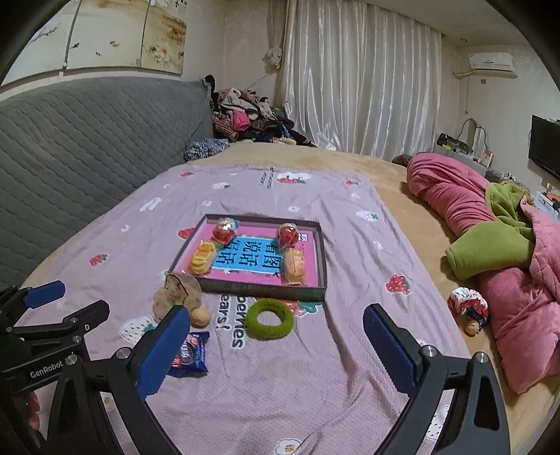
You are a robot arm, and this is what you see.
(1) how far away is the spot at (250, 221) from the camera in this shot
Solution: 565 millimeters
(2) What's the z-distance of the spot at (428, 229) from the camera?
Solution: 627 millimeters
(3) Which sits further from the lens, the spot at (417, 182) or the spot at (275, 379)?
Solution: The spot at (417, 182)
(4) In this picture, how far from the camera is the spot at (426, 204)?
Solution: 815 millimeters
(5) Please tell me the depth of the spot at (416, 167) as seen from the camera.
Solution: 788 millimeters
